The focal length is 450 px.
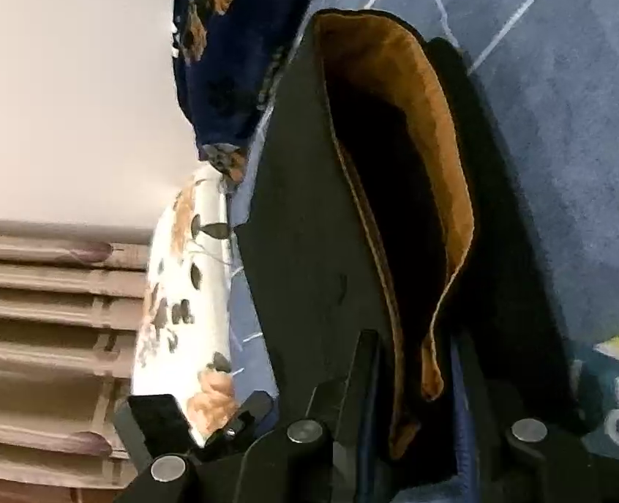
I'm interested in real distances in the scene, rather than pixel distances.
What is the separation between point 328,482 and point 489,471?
1.13 inches

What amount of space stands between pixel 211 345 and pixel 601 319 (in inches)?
29.57

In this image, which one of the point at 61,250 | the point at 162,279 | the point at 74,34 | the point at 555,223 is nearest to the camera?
the point at 555,223

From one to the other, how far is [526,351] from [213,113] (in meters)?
0.56

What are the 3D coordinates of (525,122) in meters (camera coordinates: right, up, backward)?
(0.071, 0.043, -0.133)

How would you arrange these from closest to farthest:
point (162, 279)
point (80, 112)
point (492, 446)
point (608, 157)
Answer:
point (492, 446), point (608, 157), point (80, 112), point (162, 279)

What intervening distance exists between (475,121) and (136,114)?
0.84 metres

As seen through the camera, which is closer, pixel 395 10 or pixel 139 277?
pixel 395 10

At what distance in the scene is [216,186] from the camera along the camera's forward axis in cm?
87.7

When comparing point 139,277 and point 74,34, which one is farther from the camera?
point 139,277

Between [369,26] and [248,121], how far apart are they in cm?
46.2

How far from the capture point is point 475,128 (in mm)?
160

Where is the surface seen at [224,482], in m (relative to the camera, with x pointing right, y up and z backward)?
(-0.018, -0.043, -0.076)

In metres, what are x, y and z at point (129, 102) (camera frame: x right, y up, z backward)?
(-0.373, 0.283, -0.819)

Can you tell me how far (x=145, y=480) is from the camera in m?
0.07

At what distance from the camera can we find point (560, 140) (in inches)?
4.67

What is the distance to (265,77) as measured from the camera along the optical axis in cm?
52.0

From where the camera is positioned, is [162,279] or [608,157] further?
[162,279]

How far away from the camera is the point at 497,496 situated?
63mm

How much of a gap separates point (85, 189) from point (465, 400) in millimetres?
1175

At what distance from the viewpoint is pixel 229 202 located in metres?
0.85

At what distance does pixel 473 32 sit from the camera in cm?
16.1

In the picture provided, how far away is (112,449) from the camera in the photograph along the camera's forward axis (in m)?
1.03
